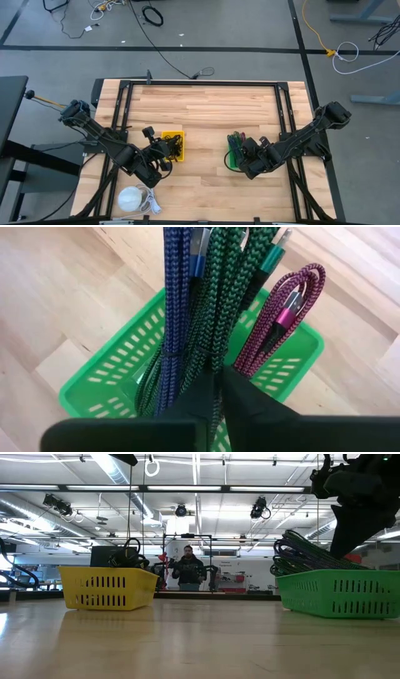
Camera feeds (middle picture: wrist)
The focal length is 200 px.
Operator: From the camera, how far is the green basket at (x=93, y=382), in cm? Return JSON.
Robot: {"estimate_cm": 14.5}
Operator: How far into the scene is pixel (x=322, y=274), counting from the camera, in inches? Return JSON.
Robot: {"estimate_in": 5.0}
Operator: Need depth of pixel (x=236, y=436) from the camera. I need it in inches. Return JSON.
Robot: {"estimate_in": 3.1}
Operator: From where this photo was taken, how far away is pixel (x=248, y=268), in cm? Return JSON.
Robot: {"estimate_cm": 9.0}
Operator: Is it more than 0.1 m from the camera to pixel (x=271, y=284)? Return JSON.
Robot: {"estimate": true}
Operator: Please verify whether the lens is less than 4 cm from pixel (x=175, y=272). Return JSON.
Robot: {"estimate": false}
